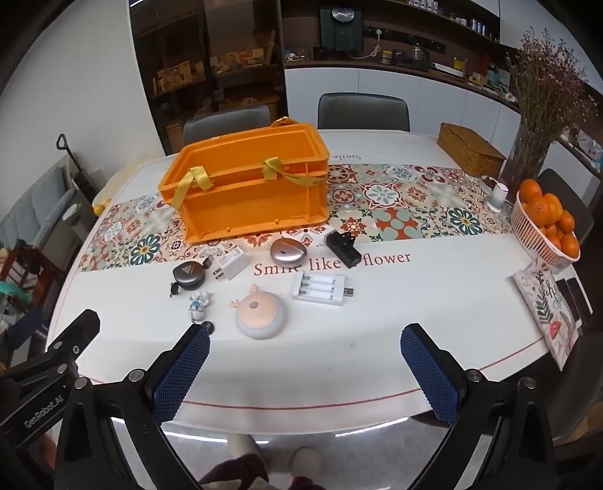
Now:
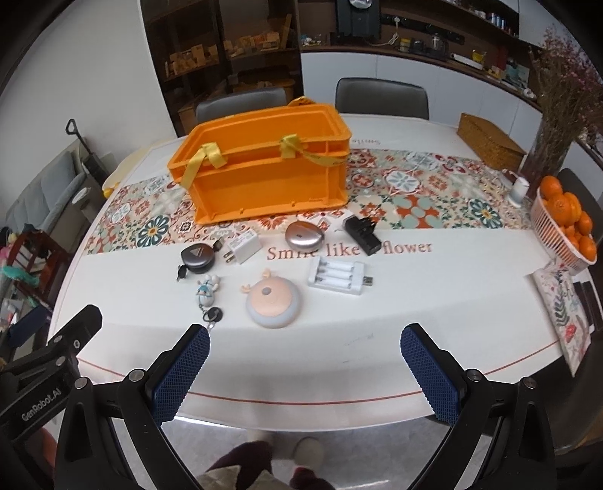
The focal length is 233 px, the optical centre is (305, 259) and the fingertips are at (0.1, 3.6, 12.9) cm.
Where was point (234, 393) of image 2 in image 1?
[227, 401]
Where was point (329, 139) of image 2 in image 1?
[309, 160]
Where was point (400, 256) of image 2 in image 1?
[380, 267]
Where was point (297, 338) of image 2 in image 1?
[284, 348]
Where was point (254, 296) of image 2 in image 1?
[242, 310]
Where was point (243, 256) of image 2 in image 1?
[231, 272]
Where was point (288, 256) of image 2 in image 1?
[273, 271]
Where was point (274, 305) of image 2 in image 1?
[262, 317]
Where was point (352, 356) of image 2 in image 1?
[336, 363]
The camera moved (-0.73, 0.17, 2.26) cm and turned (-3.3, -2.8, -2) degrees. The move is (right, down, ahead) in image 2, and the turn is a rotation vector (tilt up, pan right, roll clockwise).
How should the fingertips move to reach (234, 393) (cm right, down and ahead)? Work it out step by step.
Match in image 1: (227, 401)
Lens distortion: too large to triangulate
Depth by eye ~ 24.7 cm
Right of the camera ~ -8.8 cm
Down from the camera ~ 16.7 cm
From the fingertips = (right, down, depth) - fingertips = (-8.8, 16.7, 24.7) - (0.1, 3.6, 12.9) = (-8.9, 13.1, 11.8) cm
Between the fingers? no
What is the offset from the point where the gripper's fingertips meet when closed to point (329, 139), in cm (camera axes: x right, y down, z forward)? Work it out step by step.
Match in image 1: (309, 160)
Lens distortion: too large to triangulate
Depth by eye ~ 29.8 cm
Right of the camera ~ 3.5 cm
Down from the camera ~ -17.0 cm
From the fingertips = (right, down, depth) - fingertips = (3.5, -17.0, 29.8) - (0.1, 3.6, 12.9) = (3.4, -20.6, 16.9) cm
Between the fingers? no
